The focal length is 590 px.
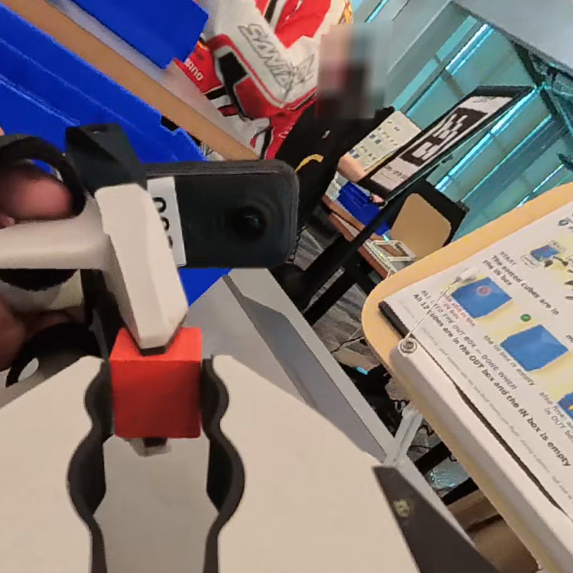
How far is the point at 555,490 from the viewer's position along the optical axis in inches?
15.66

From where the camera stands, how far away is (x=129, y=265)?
138mm

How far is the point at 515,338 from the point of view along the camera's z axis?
1.549 feet

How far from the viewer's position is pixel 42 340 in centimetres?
19.3

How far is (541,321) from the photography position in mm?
479
